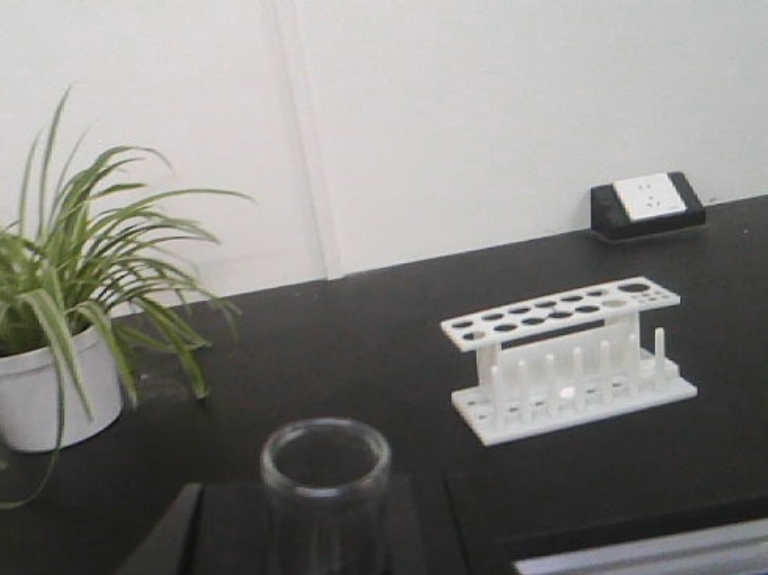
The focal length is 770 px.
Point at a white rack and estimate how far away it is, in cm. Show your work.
Location: (590, 375)
Endpoints: (553, 295), (582, 422)
Apparent span = √((582 − 553)² + (422 − 295)²) = 130 px
True span ≈ 13.2 cm
Distance from the camera = focal length × true span ÷ apparent span = 770 × 13.2 ÷ 130 = 78.2 cm
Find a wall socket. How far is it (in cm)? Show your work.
Location: (648, 196)
Endpoints: (620, 201), (678, 192)
Apparent span = √((678 − 620)² + (201 − 192)²) = 59 px
True span ≈ 8.9 cm
Distance from the camera = focal length × true span ÷ apparent span = 770 × 8.9 ÷ 59 = 116.2 cm
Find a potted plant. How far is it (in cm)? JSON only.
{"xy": [43, 281], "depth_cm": 80.3}
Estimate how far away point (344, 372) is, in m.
0.944
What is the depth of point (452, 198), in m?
1.259
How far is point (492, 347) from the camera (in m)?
0.749
